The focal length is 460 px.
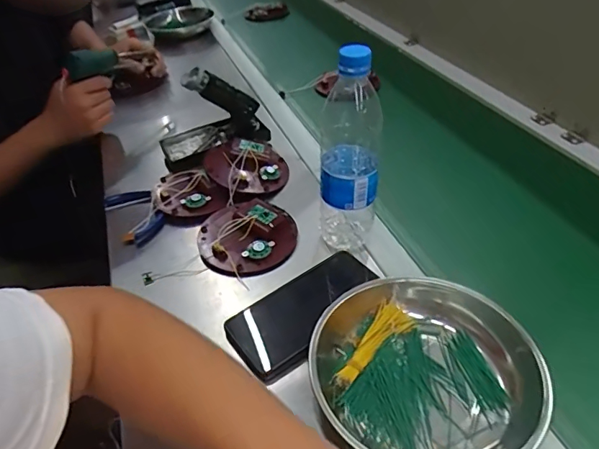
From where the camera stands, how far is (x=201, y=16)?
1208mm

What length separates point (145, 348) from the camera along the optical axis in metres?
0.301

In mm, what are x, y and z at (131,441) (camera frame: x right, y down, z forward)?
(-166, 214, 448)

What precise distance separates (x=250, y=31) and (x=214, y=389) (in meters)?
1.363

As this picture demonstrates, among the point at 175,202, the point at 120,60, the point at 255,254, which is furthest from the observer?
the point at 120,60

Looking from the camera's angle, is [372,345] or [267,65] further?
[267,65]

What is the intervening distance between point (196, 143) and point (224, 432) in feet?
1.777

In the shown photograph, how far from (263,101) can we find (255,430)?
710 mm

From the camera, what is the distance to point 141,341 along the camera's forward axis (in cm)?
30.1

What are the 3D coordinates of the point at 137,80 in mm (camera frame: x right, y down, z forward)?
(-339, -300, 946)

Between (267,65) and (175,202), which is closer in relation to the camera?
(175,202)

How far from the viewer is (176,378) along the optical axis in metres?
0.296

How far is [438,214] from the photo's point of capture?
2.858 ft

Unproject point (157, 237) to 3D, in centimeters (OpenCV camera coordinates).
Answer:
(-19.0, 1.7, 60.6)

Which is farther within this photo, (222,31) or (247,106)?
(222,31)

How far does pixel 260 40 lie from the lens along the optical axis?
4.961ft

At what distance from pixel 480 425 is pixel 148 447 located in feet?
1.028

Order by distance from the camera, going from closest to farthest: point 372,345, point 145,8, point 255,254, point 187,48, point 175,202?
point 372,345 < point 255,254 < point 175,202 < point 187,48 < point 145,8

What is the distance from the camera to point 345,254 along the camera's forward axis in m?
0.532

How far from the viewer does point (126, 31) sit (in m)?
1.202

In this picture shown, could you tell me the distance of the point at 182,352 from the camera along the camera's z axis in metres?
0.308

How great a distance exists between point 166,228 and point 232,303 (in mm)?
173

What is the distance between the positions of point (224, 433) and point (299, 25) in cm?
140.4
